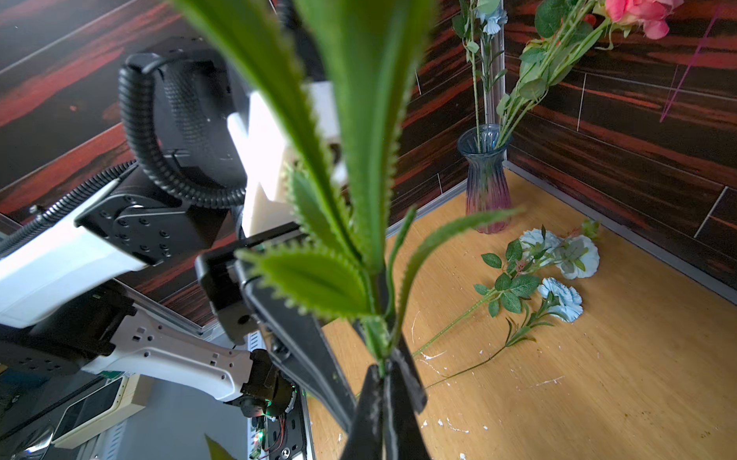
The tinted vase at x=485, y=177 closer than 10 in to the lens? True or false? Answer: False.
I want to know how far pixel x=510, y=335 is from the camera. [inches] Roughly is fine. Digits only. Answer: 19
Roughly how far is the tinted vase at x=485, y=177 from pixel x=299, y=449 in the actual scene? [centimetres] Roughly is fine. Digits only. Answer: 60
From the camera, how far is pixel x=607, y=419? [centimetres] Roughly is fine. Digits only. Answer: 36
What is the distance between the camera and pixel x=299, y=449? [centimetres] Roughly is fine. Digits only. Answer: 48
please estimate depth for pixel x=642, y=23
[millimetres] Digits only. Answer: 266
